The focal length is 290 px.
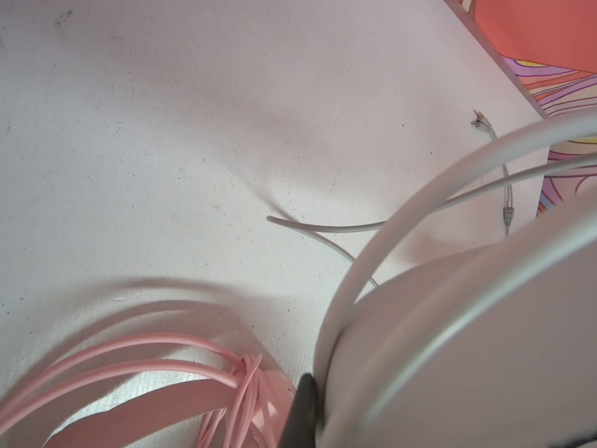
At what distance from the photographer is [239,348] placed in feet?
0.821

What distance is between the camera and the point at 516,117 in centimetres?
47.9

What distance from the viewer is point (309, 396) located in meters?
0.080

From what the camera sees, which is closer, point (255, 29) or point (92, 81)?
point (92, 81)

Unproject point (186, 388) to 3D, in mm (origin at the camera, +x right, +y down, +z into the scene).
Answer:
(-71, 100, 191)

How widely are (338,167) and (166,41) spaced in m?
0.163

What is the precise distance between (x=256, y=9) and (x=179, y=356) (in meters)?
0.250

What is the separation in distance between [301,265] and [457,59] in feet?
1.077

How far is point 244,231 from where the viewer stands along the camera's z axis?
9.39 inches

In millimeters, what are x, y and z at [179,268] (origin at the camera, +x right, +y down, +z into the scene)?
(-85, 30, 216)

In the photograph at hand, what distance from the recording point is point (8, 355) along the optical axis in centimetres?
17.5

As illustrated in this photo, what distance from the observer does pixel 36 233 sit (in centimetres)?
17.4

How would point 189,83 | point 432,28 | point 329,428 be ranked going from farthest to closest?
point 432,28 > point 189,83 > point 329,428

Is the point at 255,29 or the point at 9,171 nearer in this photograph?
the point at 9,171

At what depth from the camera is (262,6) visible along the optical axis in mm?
225

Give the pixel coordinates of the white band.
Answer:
(533, 332)

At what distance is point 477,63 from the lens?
0.392m
